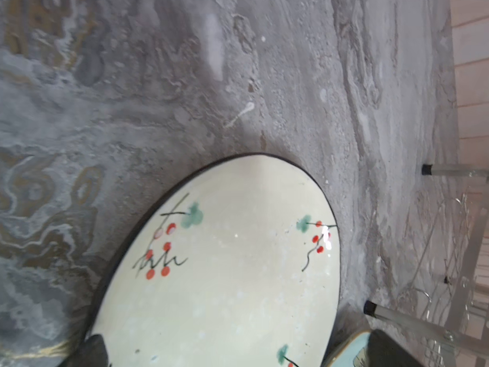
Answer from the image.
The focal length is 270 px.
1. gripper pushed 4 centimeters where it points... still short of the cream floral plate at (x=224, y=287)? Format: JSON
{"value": true}
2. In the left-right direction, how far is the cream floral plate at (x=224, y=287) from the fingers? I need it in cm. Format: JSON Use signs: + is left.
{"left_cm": 0.8}
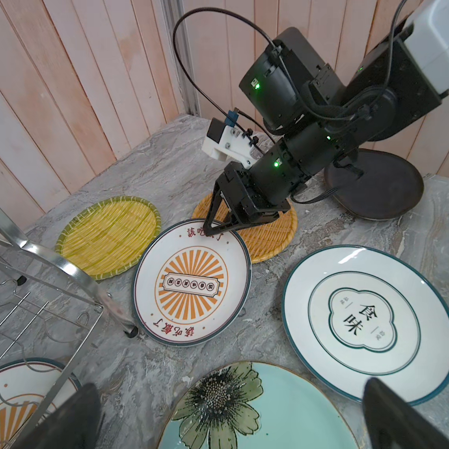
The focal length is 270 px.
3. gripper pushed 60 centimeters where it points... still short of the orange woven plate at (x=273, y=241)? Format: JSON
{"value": false}
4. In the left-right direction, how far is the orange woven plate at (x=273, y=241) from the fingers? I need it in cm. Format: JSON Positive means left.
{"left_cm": -6.5}
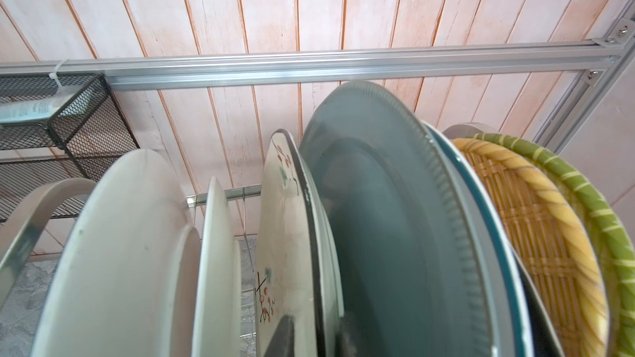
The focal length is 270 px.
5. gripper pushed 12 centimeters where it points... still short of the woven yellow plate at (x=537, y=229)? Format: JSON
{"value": false}
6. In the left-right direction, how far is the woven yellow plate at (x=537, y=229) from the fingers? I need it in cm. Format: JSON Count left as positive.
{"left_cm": -11.6}
